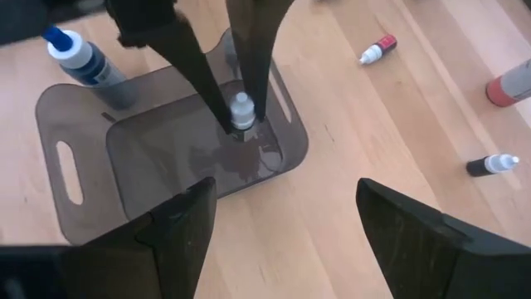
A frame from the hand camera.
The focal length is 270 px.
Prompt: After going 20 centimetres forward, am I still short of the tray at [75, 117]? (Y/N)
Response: N

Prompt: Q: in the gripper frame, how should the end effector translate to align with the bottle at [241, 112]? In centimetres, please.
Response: 2.5 centimetres left; 1.9 centimetres up

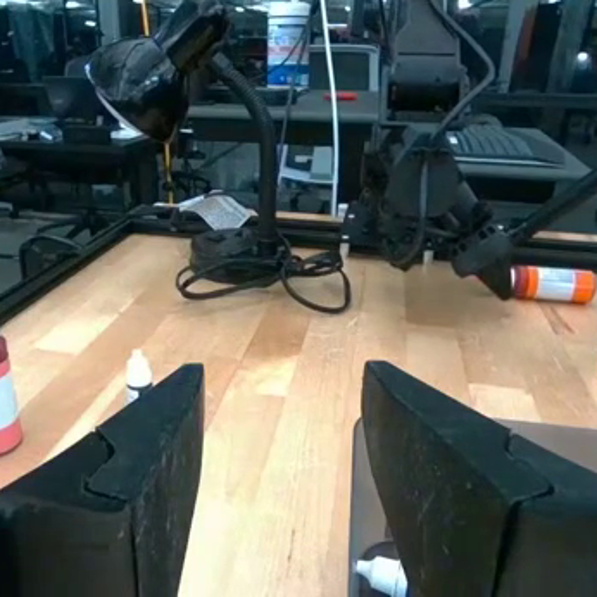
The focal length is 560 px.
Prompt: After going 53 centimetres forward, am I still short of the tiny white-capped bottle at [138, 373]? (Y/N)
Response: N

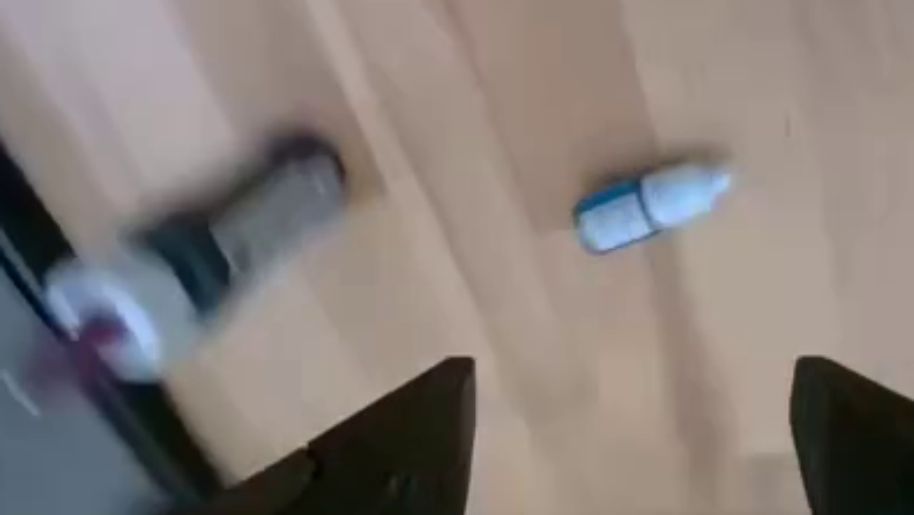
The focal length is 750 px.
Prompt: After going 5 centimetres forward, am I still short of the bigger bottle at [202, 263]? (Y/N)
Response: Y

